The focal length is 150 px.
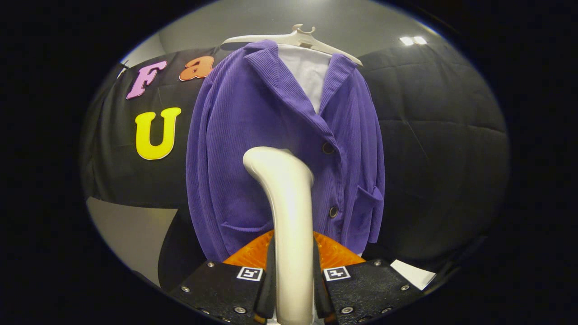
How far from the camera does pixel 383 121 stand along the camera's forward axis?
635 millimetres

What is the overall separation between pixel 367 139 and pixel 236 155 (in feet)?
0.795

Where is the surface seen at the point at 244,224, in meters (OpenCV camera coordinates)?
(-0.072, 0.094, 0.196)

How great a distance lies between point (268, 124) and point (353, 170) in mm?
165

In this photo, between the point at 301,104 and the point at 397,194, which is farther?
the point at 397,194

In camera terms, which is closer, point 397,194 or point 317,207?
point 317,207

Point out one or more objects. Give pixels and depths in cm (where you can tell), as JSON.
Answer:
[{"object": "garment steamer", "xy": [286, 216]}, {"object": "purple jacket", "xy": [253, 135], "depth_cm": 20.1}]

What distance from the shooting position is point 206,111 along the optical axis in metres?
0.176

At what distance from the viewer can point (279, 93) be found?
0.189 meters

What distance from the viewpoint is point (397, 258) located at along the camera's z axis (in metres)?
0.493

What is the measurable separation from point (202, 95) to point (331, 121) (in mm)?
225

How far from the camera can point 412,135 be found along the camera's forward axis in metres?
0.495

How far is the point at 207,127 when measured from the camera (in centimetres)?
17.7

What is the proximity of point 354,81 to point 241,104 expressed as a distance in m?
0.242

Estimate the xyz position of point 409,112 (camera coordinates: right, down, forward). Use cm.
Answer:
(54.7, -30.1, 48.6)

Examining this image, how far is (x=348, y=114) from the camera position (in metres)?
0.244

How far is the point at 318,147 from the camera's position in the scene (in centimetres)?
22.9

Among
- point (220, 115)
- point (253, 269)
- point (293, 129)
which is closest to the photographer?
point (253, 269)
